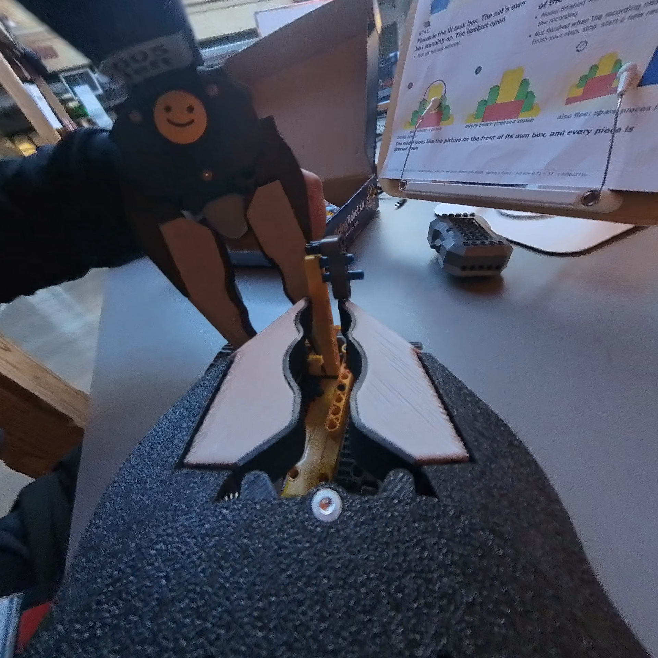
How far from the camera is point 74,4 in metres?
0.080

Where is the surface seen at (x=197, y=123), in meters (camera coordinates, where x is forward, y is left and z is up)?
(0.142, 0.067, 0.105)

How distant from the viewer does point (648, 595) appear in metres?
0.111

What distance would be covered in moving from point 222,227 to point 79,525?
0.225m

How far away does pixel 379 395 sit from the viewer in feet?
0.263

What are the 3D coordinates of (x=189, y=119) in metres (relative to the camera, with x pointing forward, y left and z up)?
(0.141, 0.071, 0.107)

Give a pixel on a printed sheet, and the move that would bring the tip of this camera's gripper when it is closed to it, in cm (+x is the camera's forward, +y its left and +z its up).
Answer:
(516,89), offset (10.5, -17.6, 21.0)

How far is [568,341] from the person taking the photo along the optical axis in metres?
0.208

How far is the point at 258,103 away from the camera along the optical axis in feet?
1.889

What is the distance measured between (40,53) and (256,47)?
651.1 cm

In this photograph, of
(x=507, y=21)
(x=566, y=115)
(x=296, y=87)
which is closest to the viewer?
(x=566, y=115)

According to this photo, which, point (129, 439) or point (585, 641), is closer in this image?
point (585, 641)

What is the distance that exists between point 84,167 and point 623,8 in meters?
0.413

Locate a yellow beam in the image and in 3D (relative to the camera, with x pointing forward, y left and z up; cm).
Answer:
(320, 320), at (14.1, 0.4, 0.4)

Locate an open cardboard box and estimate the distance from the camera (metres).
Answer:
[313, 107], 0.514 metres

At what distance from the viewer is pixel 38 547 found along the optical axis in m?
0.268

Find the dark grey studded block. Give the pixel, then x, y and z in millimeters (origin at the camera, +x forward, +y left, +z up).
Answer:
(470, 249), at (264, -135, 76)

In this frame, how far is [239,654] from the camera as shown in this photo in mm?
36

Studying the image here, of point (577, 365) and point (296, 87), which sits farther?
point (296, 87)

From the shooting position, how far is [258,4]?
4867 mm

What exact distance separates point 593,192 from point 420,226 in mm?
220
